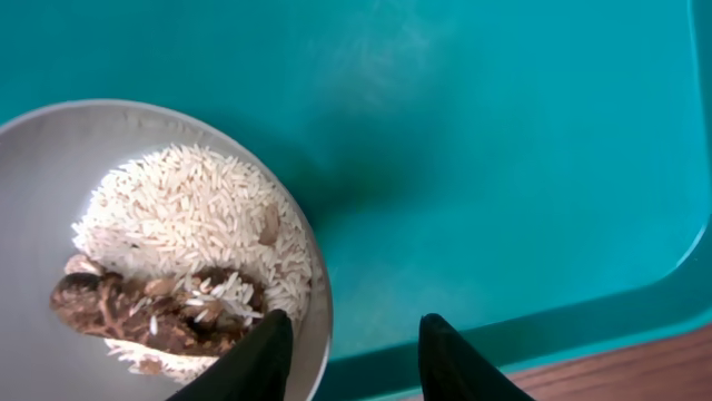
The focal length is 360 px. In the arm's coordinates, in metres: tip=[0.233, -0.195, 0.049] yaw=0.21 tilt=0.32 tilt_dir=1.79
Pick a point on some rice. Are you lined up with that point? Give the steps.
Rice: at (181, 205)
Going straight down, the gripper lands at: (355, 266)
Error right in the picture ≈ -0.064 m
Error up in the picture ≈ 0.026 m
Picture right, in the arm's axes = (cos(yaw), sin(yaw)) = (cos(0.21), sin(0.21)) = (0.978, 0.208)
Picture up, in the arm's axes = (-sin(yaw), cos(yaw)) = (-0.208, 0.978)
Move = error right * picture right + error up * picture up = -0.064 * (0.978, 0.208) + 0.026 * (-0.208, 0.978) = (-0.068, 0.012) m
New position = tip + move = (0.233, -0.195) + (-0.068, 0.012) = (0.165, -0.183) m
Distance to move = sqrt((-0.068)^2 + 0.012^2) = 0.069 m
Lined up (within 0.02 m)? 0.069 >= 0.02, so no
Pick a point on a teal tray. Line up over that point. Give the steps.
Teal tray: at (475, 131)
Going straight down, the gripper lands at: (355, 266)
Error right in the picture ≈ 0.046 m
Error up in the picture ≈ 0.055 m
Picture right, in the arm's axes = (cos(yaw), sin(yaw)) = (cos(0.21), sin(0.21)) = (0.978, 0.208)
Picture up, in the arm's axes = (-sin(yaw), cos(yaw)) = (-0.208, 0.978)
Move = error right * picture right + error up * picture up = 0.046 * (0.978, 0.208) + 0.055 * (-0.208, 0.978) = (0.034, 0.063) m
New position = tip + move = (0.233, -0.195) + (0.034, 0.063) = (0.267, -0.132) m
Distance to move = sqrt(0.034^2 + 0.063^2) = 0.072 m
Lined up to begin with (within 0.02 m)? 0.072 >= 0.02, so no
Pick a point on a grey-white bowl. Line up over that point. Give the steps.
Grey-white bowl: at (65, 143)
Going straight down, the gripper lands at: (355, 266)
Error right in the picture ≈ -0.090 m
Error up in the picture ≈ 0.049 m
Picture right, in the arm's axes = (cos(yaw), sin(yaw)) = (cos(0.21), sin(0.21)) = (0.978, 0.208)
Picture up, in the arm's axes = (-sin(yaw), cos(yaw)) = (-0.208, 0.978)
Move = error right * picture right + error up * picture up = -0.090 * (0.978, 0.208) + 0.049 * (-0.208, 0.978) = (-0.098, 0.029) m
New position = tip + move = (0.233, -0.195) + (-0.098, 0.029) = (0.135, -0.166) m
Distance to move = sqrt((-0.098)^2 + 0.029^2) = 0.102 m
Lined up to begin with (within 0.02 m)? 0.102 >= 0.02, so no
